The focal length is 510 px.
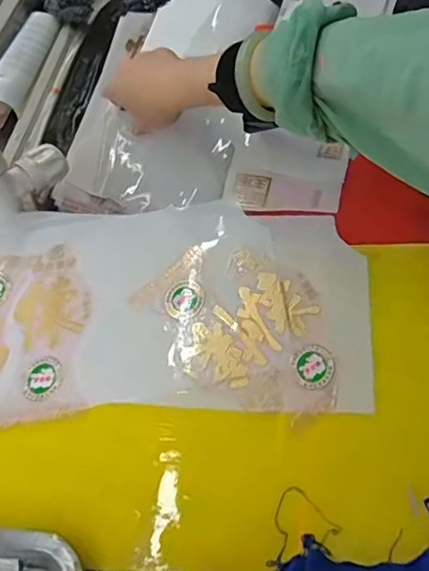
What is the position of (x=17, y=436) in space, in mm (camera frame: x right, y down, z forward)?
(-146, 108, 435)

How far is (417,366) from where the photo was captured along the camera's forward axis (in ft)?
1.29

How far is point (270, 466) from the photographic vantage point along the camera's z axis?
39.4 cm

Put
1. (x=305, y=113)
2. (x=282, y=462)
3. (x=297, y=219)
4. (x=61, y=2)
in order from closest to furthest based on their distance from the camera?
(x=305, y=113) < (x=282, y=462) < (x=297, y=219) < (x=61, y=2)

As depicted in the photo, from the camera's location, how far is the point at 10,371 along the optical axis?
1.518 feet

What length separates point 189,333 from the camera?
0.44 metres

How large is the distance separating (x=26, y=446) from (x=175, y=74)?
1.088 ft

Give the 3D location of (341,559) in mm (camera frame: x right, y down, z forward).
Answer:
(84, 172, 364)

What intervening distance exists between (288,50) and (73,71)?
0.39 metres

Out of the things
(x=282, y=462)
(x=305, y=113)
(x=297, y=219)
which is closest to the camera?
(x=305, y=113)

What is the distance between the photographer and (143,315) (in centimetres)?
45.7

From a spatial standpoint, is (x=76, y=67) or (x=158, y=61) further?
(x=76, y=67)

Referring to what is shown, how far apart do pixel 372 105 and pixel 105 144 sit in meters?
0.38

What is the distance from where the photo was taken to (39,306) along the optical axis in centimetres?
47.7

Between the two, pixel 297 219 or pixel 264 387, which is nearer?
pixel 264 387

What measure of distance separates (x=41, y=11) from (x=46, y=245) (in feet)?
1.15

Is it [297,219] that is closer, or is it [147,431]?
[147,431]

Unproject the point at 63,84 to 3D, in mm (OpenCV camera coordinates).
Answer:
(-186, -251, 620)

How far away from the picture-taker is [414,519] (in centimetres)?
36.1

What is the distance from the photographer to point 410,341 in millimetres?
401

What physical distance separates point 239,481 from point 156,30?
544mm

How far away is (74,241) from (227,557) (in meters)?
0.29

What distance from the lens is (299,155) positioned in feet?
1.61
